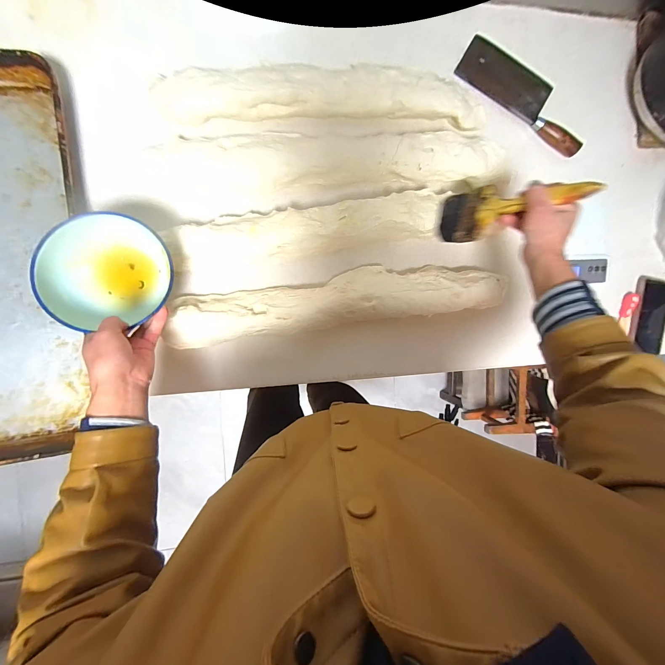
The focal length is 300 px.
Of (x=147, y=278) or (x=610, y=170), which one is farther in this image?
(x=610, y=170)

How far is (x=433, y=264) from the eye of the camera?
0.589m

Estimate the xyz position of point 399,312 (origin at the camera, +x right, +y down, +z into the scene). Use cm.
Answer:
(12.0, -3.6, 52.9)

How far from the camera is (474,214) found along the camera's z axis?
0.487 m

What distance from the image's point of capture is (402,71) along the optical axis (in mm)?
526

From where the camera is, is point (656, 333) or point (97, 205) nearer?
point (97, 205)

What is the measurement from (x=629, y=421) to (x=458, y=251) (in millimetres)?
412

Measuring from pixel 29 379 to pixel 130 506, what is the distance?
0.356 m

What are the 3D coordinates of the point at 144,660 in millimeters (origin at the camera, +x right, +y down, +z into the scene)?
(-103, 181, 162)

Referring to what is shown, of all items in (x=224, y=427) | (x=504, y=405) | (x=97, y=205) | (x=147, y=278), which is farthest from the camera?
(x=224, y=427)

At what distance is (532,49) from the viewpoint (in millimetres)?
630

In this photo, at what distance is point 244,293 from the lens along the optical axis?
20.49 inches

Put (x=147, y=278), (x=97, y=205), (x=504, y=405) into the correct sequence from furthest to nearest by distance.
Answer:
1. (x=504, y=405)
2. (x=97, y=205)
3. (x=147, y=278)

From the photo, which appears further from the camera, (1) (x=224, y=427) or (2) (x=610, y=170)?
(1) (x=224, y=427)

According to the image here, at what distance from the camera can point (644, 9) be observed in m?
0.617

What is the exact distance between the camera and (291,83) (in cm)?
48.9

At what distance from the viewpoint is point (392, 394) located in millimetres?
1412

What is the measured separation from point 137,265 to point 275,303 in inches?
8.21

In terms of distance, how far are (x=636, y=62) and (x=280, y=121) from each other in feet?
2.546

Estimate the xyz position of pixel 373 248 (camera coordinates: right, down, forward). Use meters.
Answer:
(0.078, -0.161, 0.564)

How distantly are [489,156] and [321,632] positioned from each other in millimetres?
689

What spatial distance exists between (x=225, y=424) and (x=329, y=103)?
4.178 ft

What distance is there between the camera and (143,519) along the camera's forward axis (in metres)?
0.318
